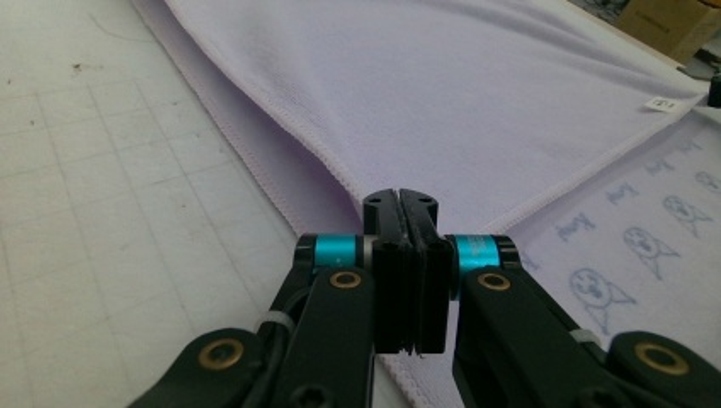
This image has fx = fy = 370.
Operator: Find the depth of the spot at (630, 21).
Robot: approx. 2263 mm
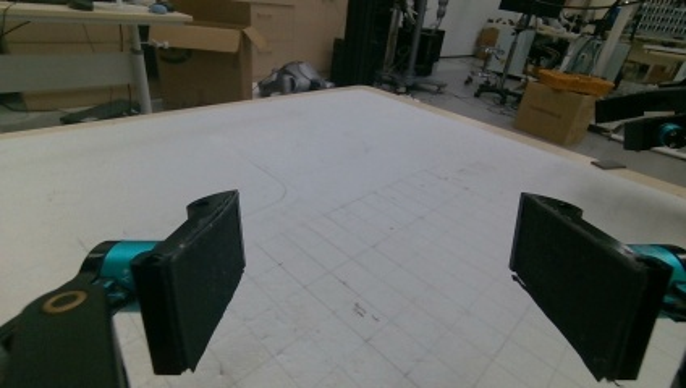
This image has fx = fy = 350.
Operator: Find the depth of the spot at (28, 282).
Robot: approx. 181 mm
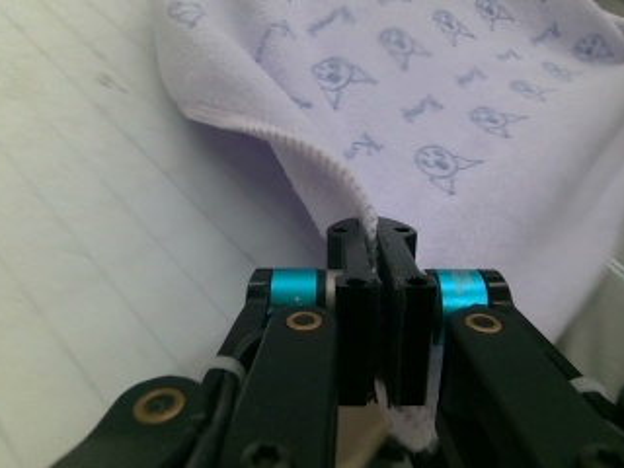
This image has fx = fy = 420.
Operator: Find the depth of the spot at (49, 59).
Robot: approx. 195 mm
